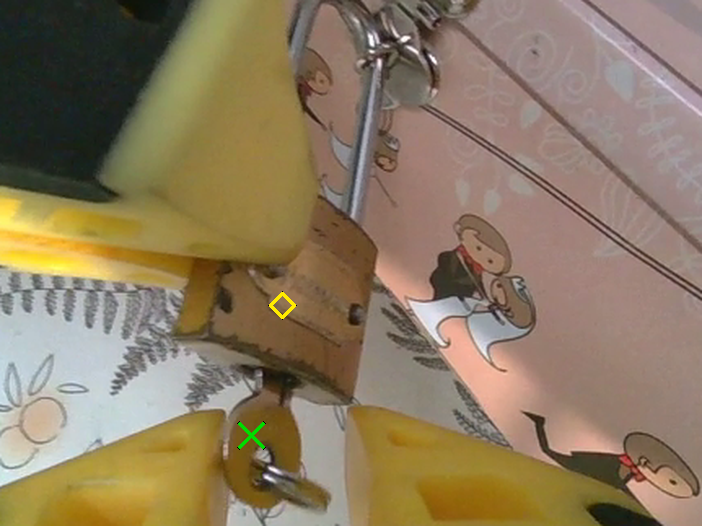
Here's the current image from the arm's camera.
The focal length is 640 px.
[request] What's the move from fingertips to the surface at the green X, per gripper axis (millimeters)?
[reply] 5 mm to the left, 8 mm up and 7 mm back in the hand's frame.
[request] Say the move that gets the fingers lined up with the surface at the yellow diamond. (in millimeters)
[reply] Just 1 mm to the left and 23 mm up.
